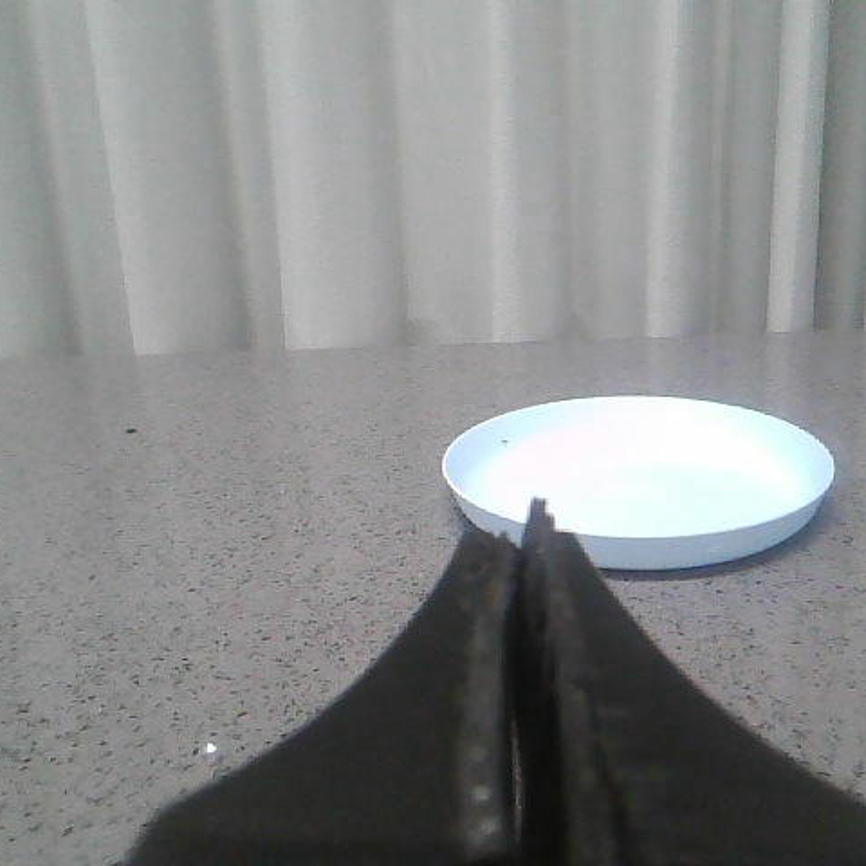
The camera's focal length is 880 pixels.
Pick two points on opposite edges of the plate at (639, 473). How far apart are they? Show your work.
True size: about 17.4 cm
Opposite edges: (448, 483), (832, 483)
Size in the image = 832 - 448 = 384 px
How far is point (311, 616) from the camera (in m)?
0.332
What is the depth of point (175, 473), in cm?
48.2
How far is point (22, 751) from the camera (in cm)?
26.4
